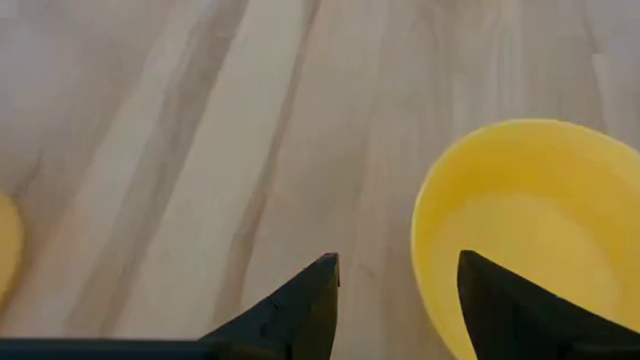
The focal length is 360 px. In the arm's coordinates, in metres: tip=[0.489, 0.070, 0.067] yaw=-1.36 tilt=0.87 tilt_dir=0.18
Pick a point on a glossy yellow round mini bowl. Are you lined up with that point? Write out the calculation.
Glossy yellow round mini bowl: pixel (544, 196)
Where the gripper would land if it went straight down: (378, 313)
Gap right in the picture ~ 0.086 m
Gap up in the picture ~ 0.058 m
Picture right, in the arm's axes = (cos(yaw), sin(yaw)) = (cos(-1.36), sin(-1.36)) = (0.209, -0.978)
Picture up, in the arm's axes = (-sin(yaw), cos(yaw)) = (0.978, 0.209)
Move = gap right * picture right + gap up * picture up = 0.086 * (0.209, -0.978) + 0.058 * (0.978, 0.209) = (0.075, -0.072) m
New position = tip + move = (0.489, 0.070) + (0.075, -0.072) = (0.564, -0.002) m
Length of the move = sqrt(0.075**2 + (-0.072)**2) = 0.104 m
Lined up (within 0.02 m)? 0.104 >= 0.02, so no
